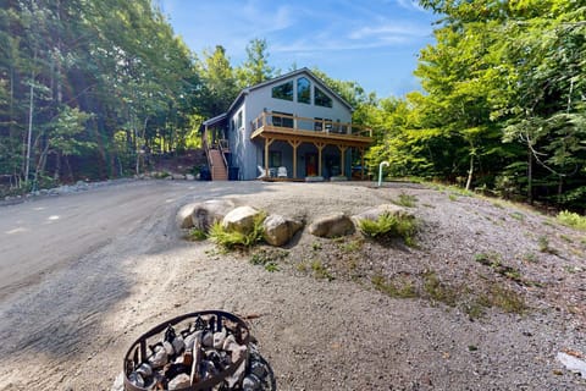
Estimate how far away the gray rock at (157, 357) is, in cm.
156.3
